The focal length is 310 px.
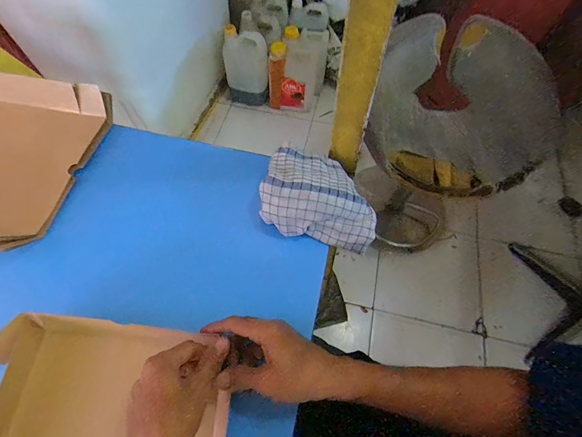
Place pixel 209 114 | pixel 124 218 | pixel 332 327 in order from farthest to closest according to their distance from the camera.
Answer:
pixel 209 114, pixel 332 327, pixel 124 218

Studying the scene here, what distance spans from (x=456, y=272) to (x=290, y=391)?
46.06 inches

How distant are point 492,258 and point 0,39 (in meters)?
1.992

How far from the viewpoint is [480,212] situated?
1.244 m

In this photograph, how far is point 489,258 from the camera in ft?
4.412

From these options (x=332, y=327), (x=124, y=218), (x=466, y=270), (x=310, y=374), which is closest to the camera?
(x=310, y=374)

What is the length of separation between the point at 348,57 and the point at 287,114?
113.7cm

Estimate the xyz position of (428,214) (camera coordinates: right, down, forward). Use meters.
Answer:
(0.591, -0.018, 1.308)

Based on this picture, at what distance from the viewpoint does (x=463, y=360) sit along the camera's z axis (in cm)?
108.8

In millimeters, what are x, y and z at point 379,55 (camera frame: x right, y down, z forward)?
(98, -181, 338)

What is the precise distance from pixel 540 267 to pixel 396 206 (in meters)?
0.603

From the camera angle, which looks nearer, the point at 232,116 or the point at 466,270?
the point at 466,270

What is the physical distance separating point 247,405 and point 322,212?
24.6cm

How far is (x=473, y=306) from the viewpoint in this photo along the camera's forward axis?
1.189 metres

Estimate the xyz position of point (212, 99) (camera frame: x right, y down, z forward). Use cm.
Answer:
(-36.4, -55.1, 141.6)

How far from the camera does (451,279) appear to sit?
1.240 m

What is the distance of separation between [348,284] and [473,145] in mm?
630

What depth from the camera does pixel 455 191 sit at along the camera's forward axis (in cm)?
87.0

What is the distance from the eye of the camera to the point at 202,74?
1324 millimetres

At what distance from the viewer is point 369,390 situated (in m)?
0.296

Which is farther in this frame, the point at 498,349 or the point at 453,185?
the point at 498,349

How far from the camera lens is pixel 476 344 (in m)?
1.109

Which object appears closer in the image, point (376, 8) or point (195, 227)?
point (376, 8)
